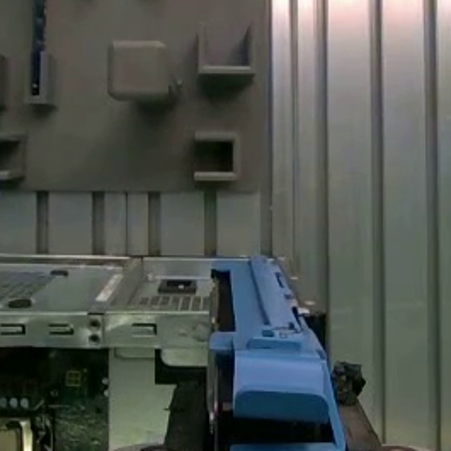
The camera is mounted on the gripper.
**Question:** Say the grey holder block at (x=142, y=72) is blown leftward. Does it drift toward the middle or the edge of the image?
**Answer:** The edge.

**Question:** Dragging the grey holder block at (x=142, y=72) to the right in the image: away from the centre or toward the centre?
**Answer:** Toward the centre.

